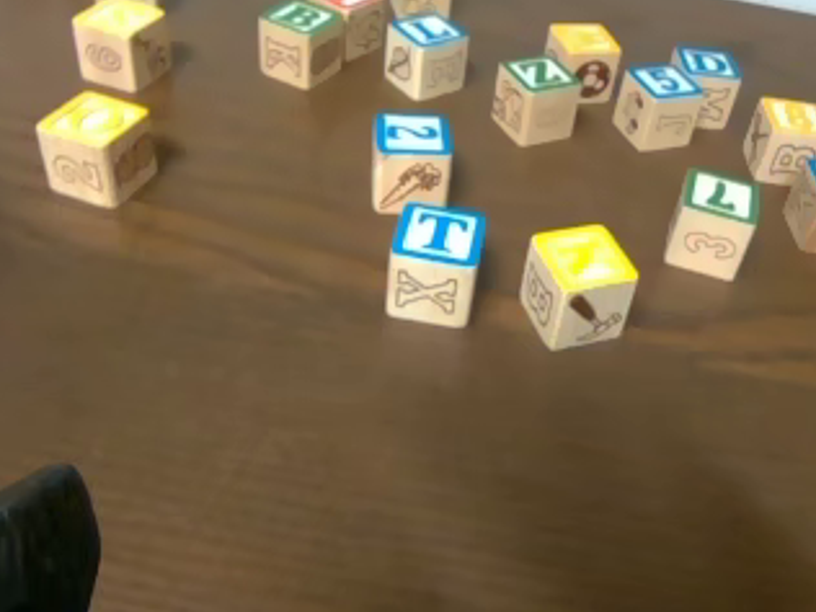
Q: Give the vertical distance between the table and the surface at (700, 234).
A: About 0.016 metres
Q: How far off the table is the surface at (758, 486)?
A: About 0.000 metres
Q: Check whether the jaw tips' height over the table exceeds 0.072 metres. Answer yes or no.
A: Yes
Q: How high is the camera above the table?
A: About 0.217 metres
